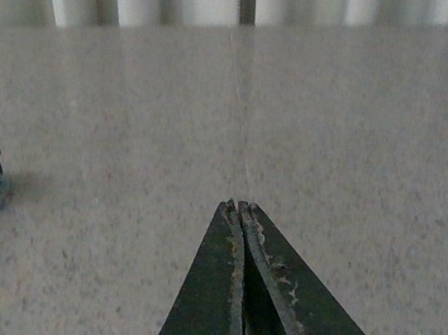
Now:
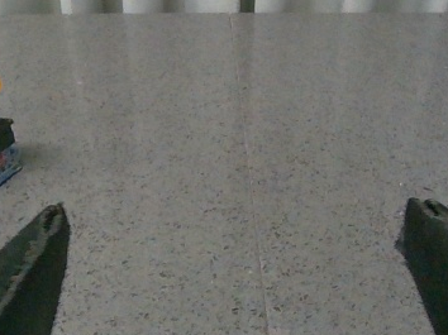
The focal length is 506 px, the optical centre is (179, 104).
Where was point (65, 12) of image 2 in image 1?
[59, 24]
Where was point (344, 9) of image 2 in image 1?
[348, 20]
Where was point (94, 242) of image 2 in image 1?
[86, 285]
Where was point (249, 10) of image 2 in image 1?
[250, 22]
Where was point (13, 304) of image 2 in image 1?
on the gripper
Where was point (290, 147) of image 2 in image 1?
[294, 175]
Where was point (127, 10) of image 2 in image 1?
[123, 22]
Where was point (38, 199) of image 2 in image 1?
[27, 235]
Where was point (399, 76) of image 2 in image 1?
[406, 94]
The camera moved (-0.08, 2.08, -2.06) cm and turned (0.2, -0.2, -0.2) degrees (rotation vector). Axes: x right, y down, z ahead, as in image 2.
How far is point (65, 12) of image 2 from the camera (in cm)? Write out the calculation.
Match in image 1: (59, 24)
Lens distortion: small
Without the rotation = (59, 24) rotated by (-0.2, 0.2, 0.2) degrees = (61, 25)
Parallax in y = 25 - 12 = 13 px
Pixels from centre = 25 - 104 = -79 px
Depth = (focal length * move down - pixels from centre * move ahead) / parallax = (506 * 2.08 - (-79) * (-2.06)) / 13 = (1052.48 - 162.74) / 13 = 889.74 / 13 = 68.4 cm
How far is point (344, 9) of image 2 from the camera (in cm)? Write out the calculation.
Match in image 1: (348, 20)
Lens distortion: small
Without the rotation = (348, 20) rotated by (-0.2, 0.2, 0.2) degrees = (350, 22)
Parallax in y = 22 - 9 = 13 px
Pixels from centre = 22 - 104 = -82 px
Depth = (focal length * move down - pixels from centre * move ahead) / parallax = (506 * 2.08 - (-82) * (-2.06)) / 13 = (1052.48 - 168.92) / 13 = 883.56 / 13 = 68.0 cm
